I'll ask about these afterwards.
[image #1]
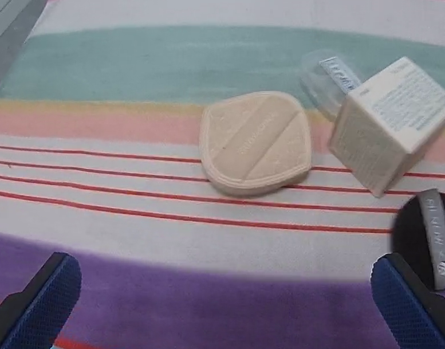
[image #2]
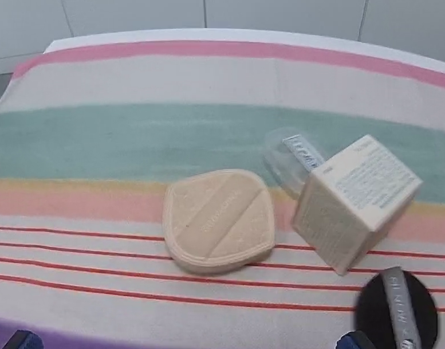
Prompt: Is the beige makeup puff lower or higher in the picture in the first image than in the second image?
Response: Higher

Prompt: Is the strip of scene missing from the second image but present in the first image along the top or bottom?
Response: Bottom

